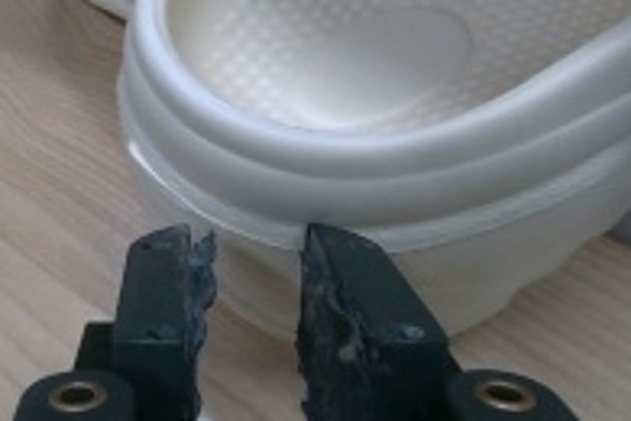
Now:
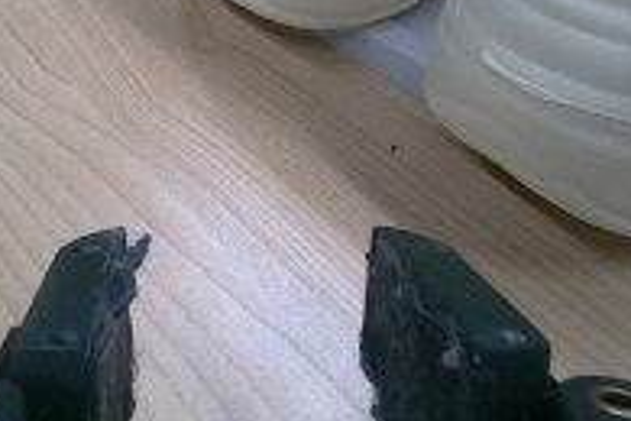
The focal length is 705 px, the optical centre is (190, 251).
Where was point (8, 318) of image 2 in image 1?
out of view
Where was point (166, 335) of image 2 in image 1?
hidden
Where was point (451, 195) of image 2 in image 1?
hidden
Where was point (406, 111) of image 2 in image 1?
hidden
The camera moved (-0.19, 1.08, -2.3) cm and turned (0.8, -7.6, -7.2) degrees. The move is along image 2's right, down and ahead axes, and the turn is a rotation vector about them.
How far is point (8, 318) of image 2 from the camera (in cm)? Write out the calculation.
Same point in image 1: out of view, so can't triangulate
Depth ~ 18.3 cm
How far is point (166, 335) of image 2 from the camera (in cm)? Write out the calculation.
Same point in image 1: hidden, so can't triangulate
Depth ~ 17.4 cm
